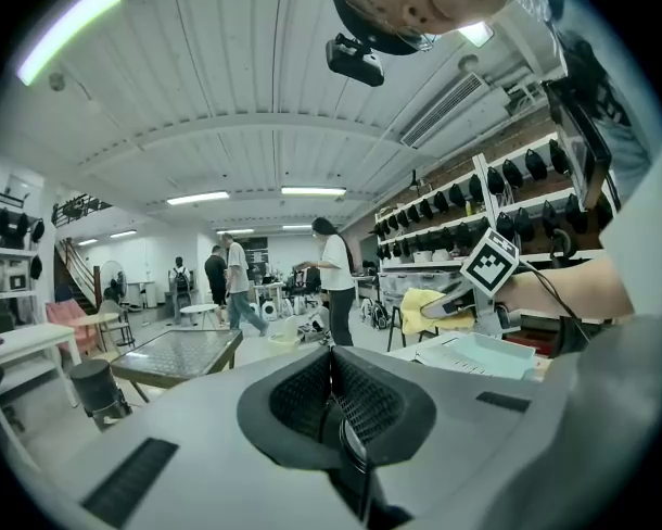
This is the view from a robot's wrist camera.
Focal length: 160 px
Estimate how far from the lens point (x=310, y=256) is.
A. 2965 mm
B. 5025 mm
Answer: B
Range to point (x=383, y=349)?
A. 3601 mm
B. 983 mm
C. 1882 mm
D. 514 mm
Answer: C
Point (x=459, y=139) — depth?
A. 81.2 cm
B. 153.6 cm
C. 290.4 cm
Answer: B
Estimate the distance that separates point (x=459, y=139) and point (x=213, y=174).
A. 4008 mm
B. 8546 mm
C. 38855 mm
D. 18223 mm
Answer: A
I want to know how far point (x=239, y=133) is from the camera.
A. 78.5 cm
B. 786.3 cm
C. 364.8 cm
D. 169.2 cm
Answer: D
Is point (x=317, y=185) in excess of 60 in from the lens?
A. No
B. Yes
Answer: B
